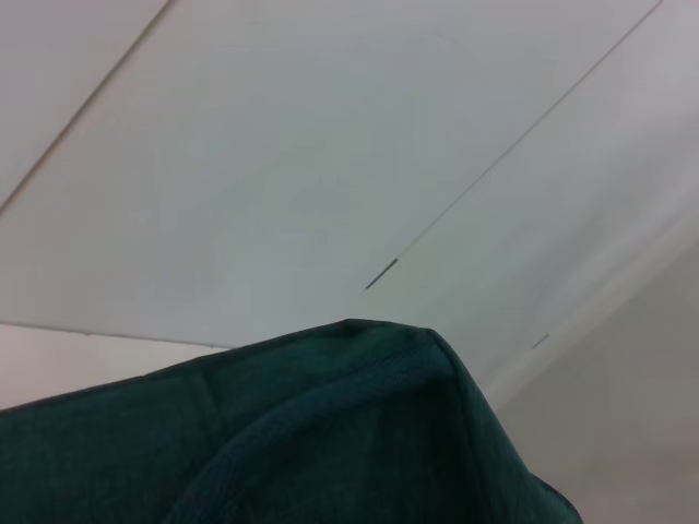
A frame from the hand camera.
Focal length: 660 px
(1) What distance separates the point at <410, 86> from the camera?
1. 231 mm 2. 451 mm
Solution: 2
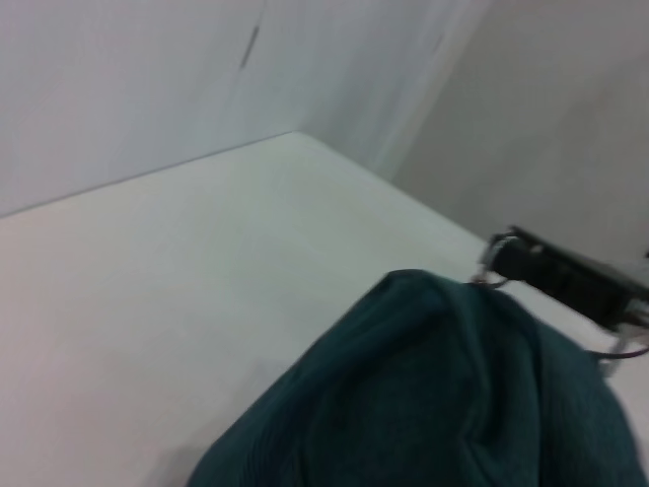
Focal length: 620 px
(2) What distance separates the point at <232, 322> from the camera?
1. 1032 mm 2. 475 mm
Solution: 2
